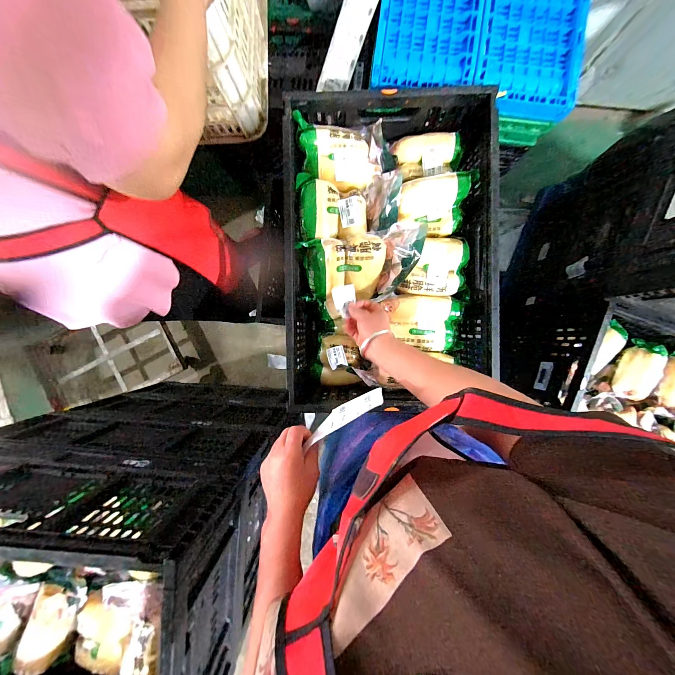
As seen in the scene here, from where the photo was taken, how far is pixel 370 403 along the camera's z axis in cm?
40.1

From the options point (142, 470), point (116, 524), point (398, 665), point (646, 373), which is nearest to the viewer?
point (398, 665)

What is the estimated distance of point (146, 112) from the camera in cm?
27.6

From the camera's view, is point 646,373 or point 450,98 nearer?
point 450,98

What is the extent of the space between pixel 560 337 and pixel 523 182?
855mm

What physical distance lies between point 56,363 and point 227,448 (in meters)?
1.304

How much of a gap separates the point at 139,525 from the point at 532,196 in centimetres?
164.5

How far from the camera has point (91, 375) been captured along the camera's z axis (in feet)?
4.585

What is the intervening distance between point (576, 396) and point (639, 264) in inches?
12.18

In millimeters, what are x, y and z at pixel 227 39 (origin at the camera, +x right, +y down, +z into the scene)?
(-192, -518, 495)

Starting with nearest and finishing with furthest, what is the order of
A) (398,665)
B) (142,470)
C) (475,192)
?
(398,665), (142,470), (475,192)

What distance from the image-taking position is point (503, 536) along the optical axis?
6.60 inches

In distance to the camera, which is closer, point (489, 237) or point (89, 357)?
point (489, 237)

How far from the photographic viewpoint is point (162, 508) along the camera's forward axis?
0.431 metres

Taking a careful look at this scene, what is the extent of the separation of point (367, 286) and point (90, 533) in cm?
57.6

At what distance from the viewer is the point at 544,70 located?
56.8 centimetres

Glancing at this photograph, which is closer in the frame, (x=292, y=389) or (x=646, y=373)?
(x=292, y=389)

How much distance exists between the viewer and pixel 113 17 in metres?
0.232

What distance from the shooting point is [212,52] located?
484 millimetres

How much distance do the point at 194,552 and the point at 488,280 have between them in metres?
0.621

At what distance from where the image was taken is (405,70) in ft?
1.843

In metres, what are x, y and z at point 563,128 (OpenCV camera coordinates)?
(1.142, -1.055, 1.440)

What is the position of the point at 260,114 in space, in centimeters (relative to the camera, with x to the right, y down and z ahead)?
(-18.1, -52.3, 66.6)
